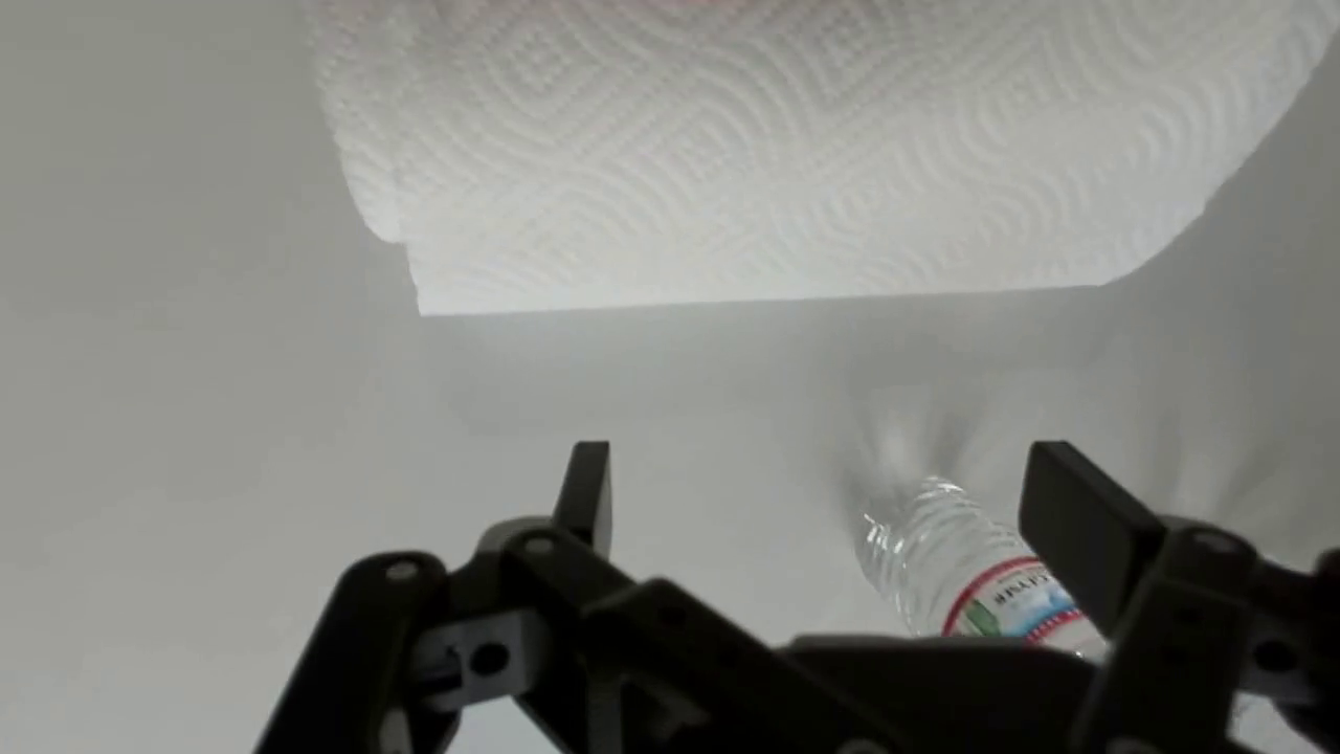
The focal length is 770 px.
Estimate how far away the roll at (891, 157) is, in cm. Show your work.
True size ≈ 28.9 cm
Endpoints: (339, 157), (1247, 157)
Size in the image = 1247 - 339 = 908 px
Depth = focal length · true size / size in the image = 770 · 28.9 / 908 = 24.5 cm
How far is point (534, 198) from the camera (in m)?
0.235
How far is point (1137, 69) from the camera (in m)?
0.230
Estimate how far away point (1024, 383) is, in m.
0.385
